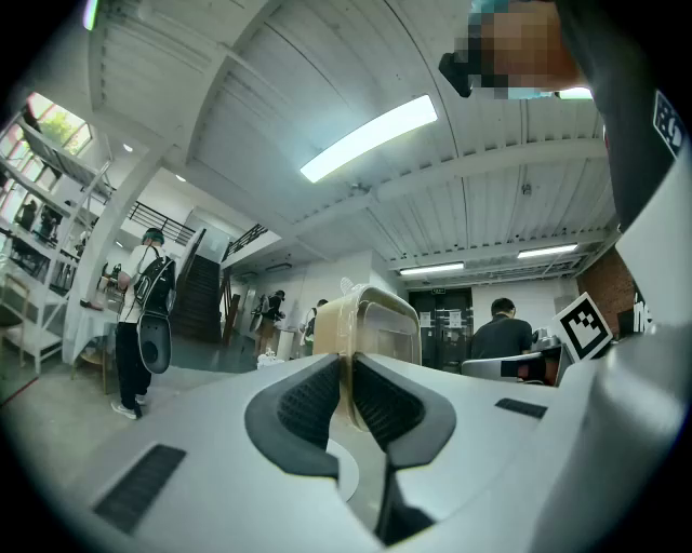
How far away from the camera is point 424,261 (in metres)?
3.47

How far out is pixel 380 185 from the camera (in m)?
1.95

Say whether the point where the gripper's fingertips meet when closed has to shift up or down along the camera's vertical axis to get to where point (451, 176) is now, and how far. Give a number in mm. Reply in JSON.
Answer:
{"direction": "up", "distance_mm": 1136}

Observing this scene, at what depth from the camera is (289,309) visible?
415.5cm

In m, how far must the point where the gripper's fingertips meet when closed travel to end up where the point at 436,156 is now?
2.15

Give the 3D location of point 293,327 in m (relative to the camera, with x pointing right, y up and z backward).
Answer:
(-1.235, -1.298, -3.765)

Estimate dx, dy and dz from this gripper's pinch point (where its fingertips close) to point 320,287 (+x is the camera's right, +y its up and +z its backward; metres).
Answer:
(-0.574, -0.266, -3.714)

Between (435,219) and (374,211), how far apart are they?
3.315 ft

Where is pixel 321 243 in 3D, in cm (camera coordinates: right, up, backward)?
(-50.3, 67.8, -353.5)

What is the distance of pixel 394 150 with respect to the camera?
1.49 m

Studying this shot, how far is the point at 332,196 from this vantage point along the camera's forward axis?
224.6 cm

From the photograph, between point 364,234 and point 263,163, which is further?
point 364,234

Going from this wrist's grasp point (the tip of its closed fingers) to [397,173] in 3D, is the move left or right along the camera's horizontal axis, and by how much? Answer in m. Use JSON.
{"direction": "right", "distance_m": 0.633}

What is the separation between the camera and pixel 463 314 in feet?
14.00

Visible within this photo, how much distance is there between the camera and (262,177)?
6.497 feet

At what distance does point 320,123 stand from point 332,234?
207.9 cm

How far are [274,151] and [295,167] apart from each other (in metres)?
0.34

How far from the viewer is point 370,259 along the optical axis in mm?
3349

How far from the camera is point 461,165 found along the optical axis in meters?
1.37

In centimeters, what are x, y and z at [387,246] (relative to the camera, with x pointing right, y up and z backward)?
(91.2, 58.7, -338.4)

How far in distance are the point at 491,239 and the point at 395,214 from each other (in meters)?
2.04

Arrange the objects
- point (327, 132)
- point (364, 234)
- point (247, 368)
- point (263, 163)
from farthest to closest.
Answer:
point (364, 234) > point (247, 368) > point (263, 163) > point (327, 132)

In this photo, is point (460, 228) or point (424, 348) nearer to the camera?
point (460, 228)

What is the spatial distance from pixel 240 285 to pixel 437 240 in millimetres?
6744

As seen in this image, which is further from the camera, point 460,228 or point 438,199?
point 460,228

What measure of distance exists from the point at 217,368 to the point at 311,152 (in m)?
3.12

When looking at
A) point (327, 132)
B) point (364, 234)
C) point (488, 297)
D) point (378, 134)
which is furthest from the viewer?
point (488, 297)
